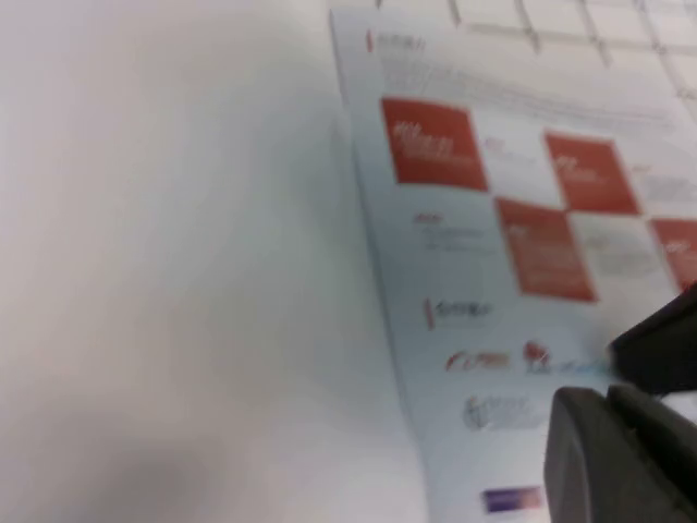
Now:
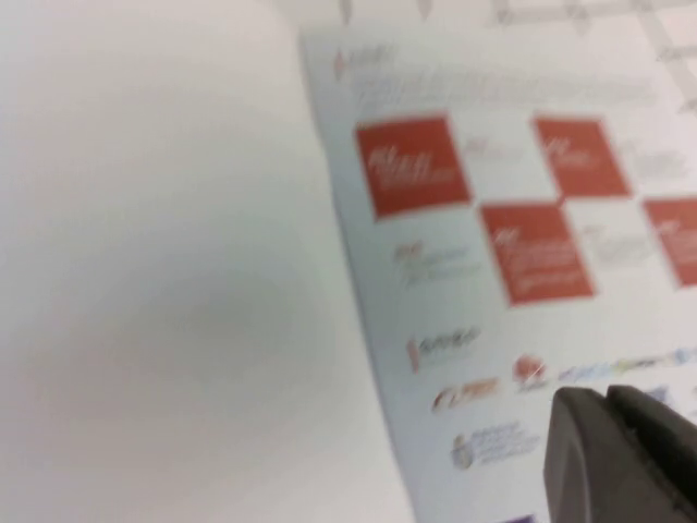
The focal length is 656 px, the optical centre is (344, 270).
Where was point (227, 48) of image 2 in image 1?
out of view
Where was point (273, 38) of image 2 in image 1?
out of view
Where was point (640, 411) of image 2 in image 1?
on the gripper
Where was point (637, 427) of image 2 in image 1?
on the gripper
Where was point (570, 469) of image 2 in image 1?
on the gripper
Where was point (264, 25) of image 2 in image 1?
out of view
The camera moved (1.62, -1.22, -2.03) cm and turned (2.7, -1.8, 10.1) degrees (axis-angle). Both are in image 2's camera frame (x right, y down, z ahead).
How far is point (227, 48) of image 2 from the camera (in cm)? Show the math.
Same point in image 1: out of view, so can't triangulate
Estimated depth ≈ 36.1 cm
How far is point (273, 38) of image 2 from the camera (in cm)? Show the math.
Same point in image 1: out of view, so can't triangulate
Estimated depth ≈ 37.1 cm
